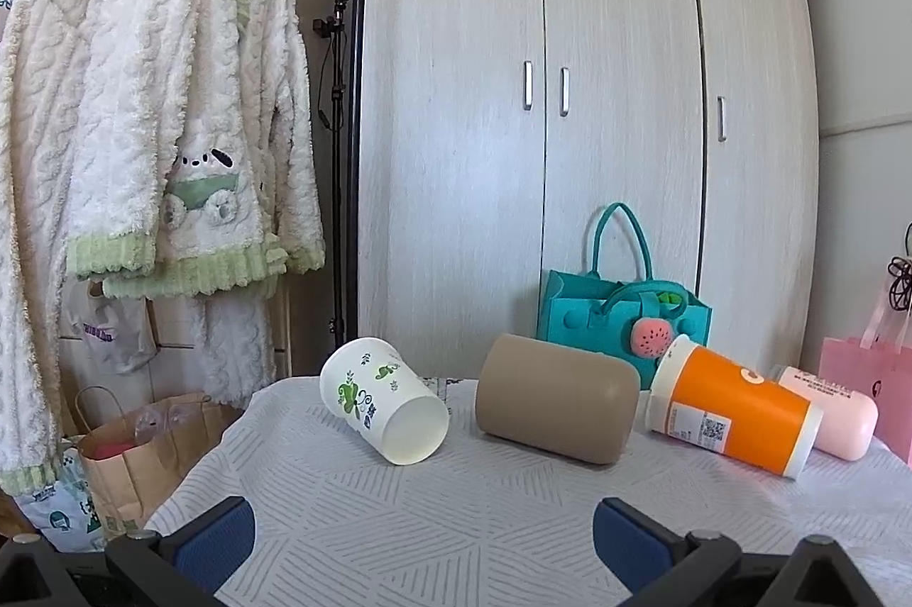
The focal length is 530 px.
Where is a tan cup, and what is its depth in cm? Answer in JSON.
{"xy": [547, 396], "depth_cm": 34.7}
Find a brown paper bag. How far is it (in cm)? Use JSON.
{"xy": [129, 486], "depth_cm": 85.6}
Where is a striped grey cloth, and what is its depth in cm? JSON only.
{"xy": [473, 543], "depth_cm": 27.0}
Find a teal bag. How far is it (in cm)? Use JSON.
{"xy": [630, 323], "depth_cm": 81.0}
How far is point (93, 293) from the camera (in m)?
0.991
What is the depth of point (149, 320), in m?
1.132
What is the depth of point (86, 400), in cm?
122.6
